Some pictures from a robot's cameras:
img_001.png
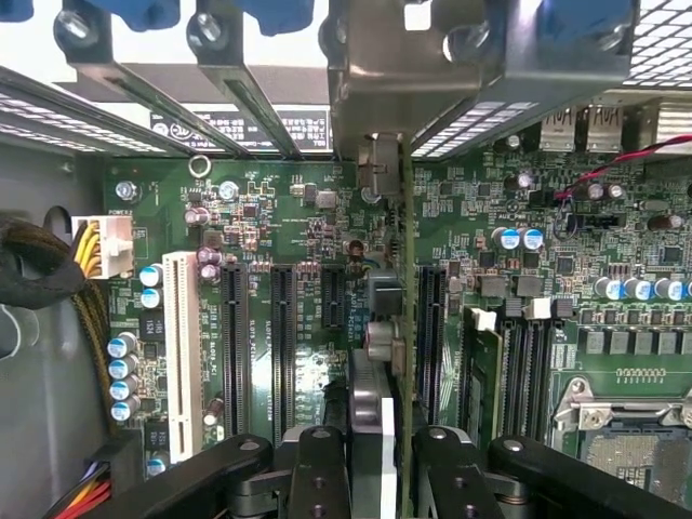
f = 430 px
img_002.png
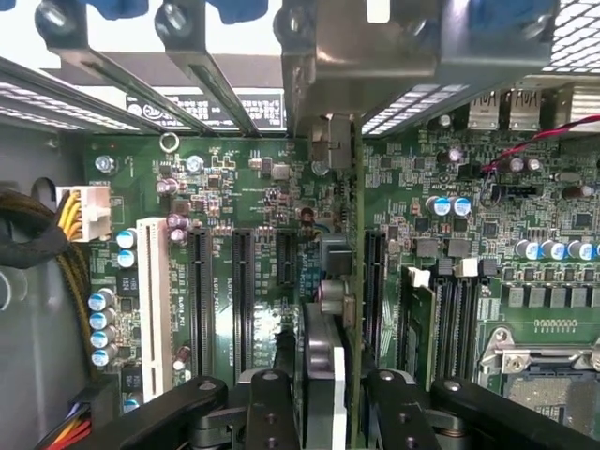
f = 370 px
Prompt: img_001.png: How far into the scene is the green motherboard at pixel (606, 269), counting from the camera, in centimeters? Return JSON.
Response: {"estimate_cm": 18.0}

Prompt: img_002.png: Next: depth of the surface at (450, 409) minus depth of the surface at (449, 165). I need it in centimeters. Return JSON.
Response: {"estimate_cm": -8.1}

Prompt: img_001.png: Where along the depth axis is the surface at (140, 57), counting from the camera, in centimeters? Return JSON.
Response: {"estimate_cm": 6.7}

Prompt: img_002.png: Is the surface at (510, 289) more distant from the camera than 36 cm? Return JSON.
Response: {"estimate": false}

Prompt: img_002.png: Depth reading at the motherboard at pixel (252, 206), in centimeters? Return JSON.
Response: {"estimate_cm": 17.4}

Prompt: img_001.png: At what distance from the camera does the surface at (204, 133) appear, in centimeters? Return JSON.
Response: {"estimate_cm": 13.0}

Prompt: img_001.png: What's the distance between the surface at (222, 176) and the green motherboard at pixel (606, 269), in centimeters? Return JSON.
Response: {"estimate_cm": 16.6}

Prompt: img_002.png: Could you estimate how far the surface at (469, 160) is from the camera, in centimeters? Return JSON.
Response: {"estimate_cm": 17.3}

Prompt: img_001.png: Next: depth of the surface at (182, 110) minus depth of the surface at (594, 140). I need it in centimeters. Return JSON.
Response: {"estimate_cm": -5.9}

